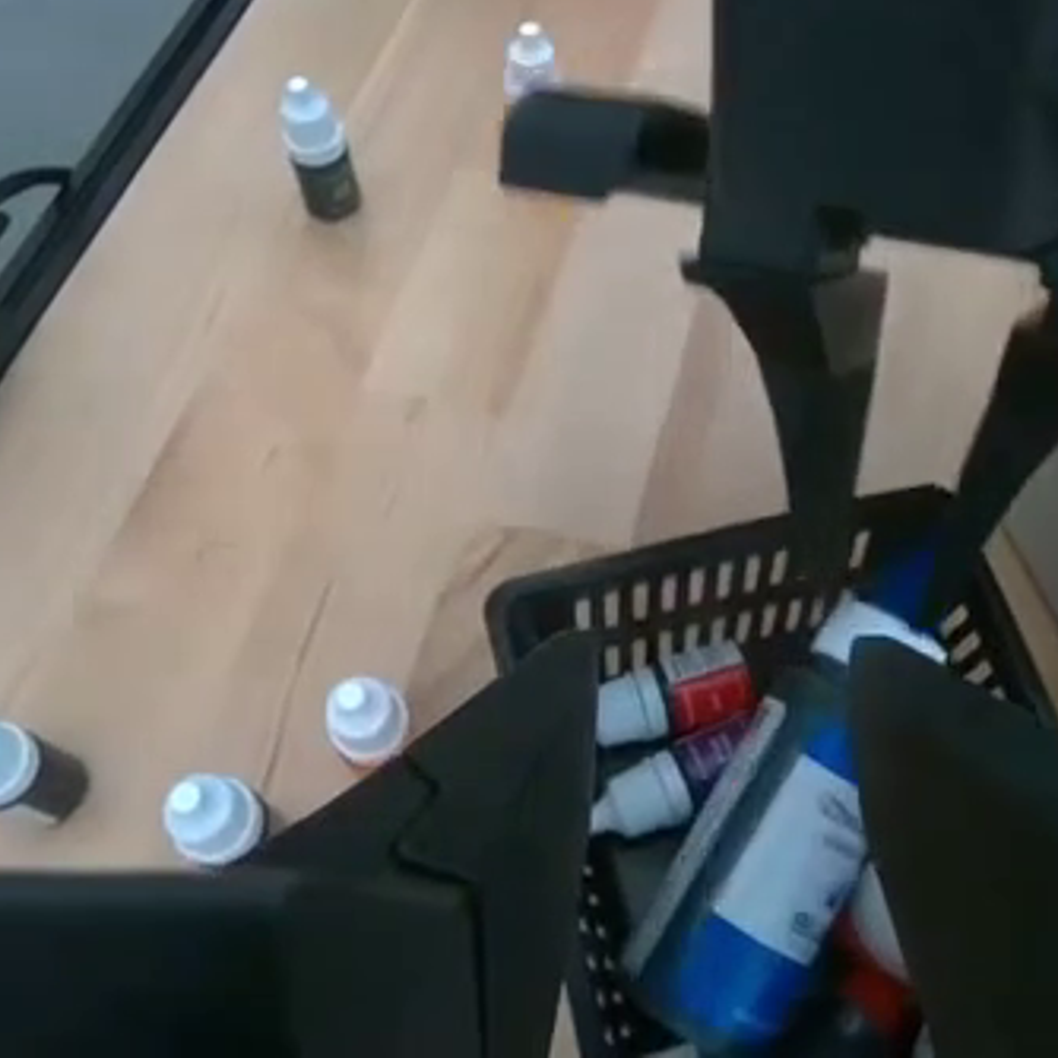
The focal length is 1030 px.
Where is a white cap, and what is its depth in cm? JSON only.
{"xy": [216, 822], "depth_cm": 20.9}
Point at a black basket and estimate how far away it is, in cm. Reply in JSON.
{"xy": [673, 597], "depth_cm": 24.3}
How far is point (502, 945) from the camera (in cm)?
6.6
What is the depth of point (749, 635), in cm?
26.3
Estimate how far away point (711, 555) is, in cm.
23.2
